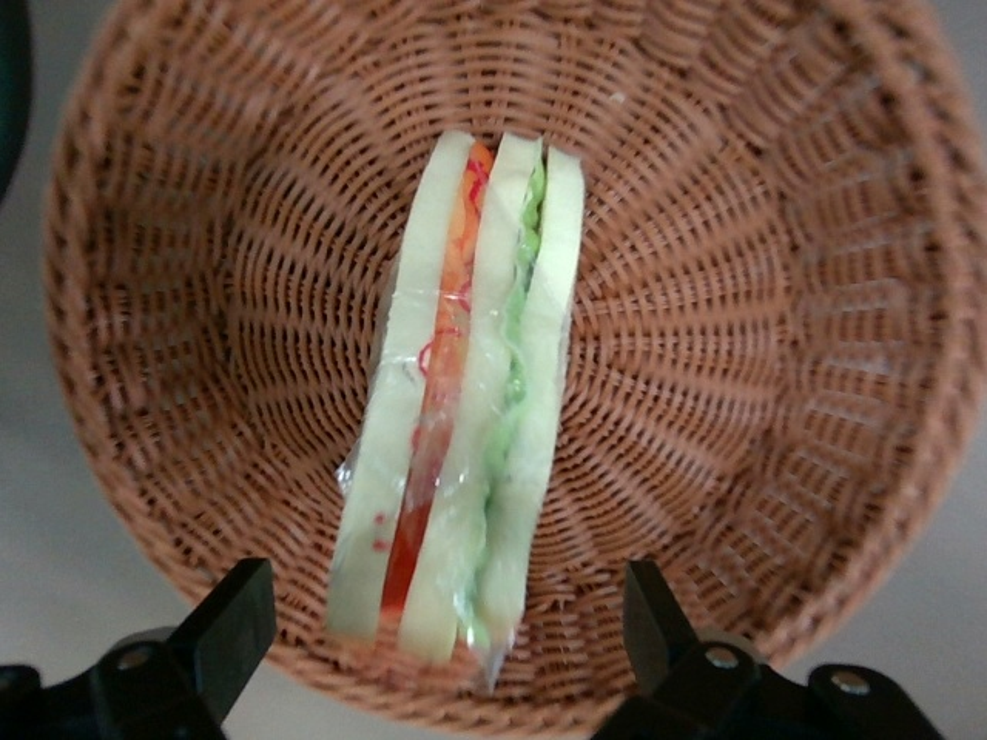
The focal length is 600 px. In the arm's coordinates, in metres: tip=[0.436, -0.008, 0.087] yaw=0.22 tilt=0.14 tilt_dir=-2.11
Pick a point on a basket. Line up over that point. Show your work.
Basket: pixel (773, 389)
Where the gripper would land: (453, 569)
Offset right in the picture ≈ 0.108 m
Offset up in the picture ≈ 0.031 m
Picture right, in the arm's axes = (cos(yaw), sin(yaw)) = (cos(0.22), sin(0.22)) = (0.976, 0.218)
Picture up, in the arm's axes = (-sin(yaw), cos(yaw)) = (-0.218, 0.976)
Move = offset right · picture right + offset up · picture up = 0.108 · (0.976, 0.218) + 0.031 · (-0.218, 0.976) = (0.099, 0.054) m
New position = tip + move = (0.436, -0.008) + (0.099, 0.054) = (0.535, 0.046) m
Distance to move = √(0.099² + 0.054²) = 0.113 m
Lined up already (within 0.02 m)? 0.113 ≥ 0.02, so no
